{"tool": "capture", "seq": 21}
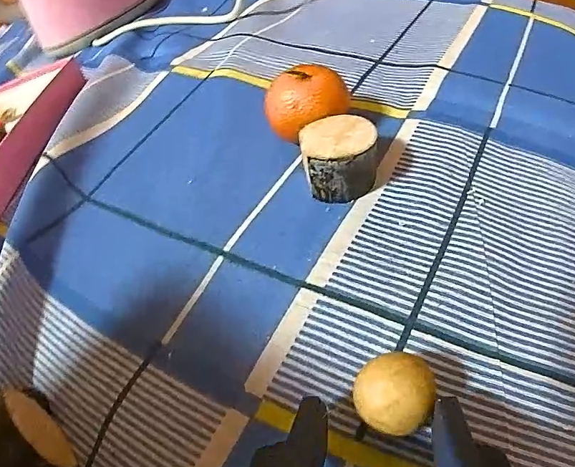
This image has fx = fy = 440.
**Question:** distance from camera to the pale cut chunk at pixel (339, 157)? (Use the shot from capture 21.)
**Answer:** Approx. 16cm

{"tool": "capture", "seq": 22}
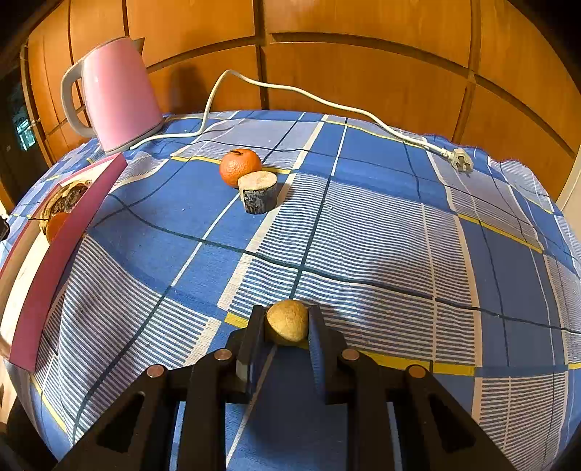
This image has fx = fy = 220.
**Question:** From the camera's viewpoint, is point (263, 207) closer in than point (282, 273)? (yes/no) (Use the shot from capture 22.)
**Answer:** No

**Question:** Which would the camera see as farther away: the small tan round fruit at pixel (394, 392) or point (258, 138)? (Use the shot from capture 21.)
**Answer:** Point (258, 138)

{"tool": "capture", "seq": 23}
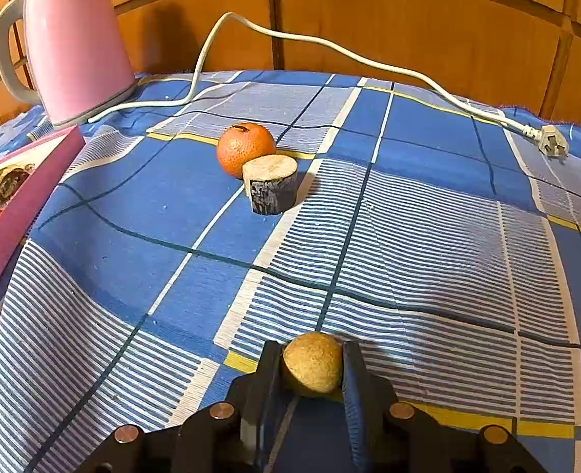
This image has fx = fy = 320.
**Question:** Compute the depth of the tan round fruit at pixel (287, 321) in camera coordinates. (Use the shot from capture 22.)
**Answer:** Approx. 10cm

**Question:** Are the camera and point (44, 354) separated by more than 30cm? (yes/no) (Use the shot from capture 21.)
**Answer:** No

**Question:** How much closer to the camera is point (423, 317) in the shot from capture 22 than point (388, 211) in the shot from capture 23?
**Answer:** 6cm

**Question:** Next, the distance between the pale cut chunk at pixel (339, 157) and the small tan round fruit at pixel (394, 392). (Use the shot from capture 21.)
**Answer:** Approx. 9cm

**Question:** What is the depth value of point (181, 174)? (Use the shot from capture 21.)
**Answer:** Approx. 21cm

